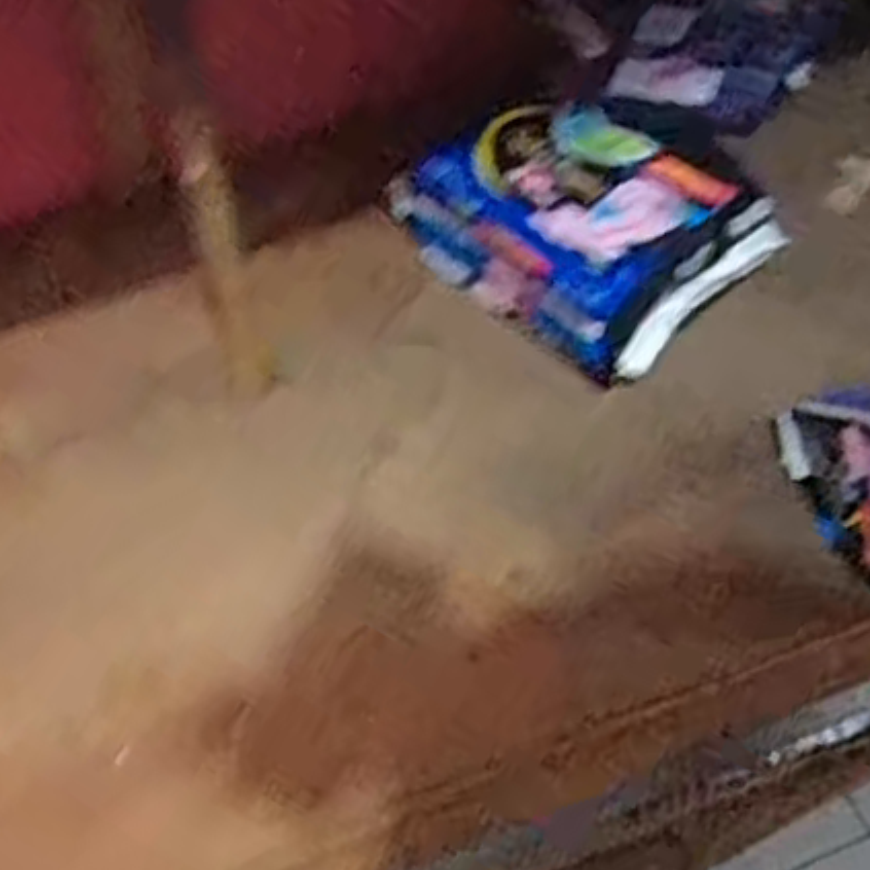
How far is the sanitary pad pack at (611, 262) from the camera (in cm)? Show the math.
Opposite edges: (439, 147), (647, 373)
Physical size ≈ 19.6 cm
Size in pixels = √((647 − 439)² + (373 − 147)²) = 307 px
Focal length ≈ 1220 px
Depth = focal length × physical size / size in pixels = 1220 × 19.6 / 307 = 77.9 cm
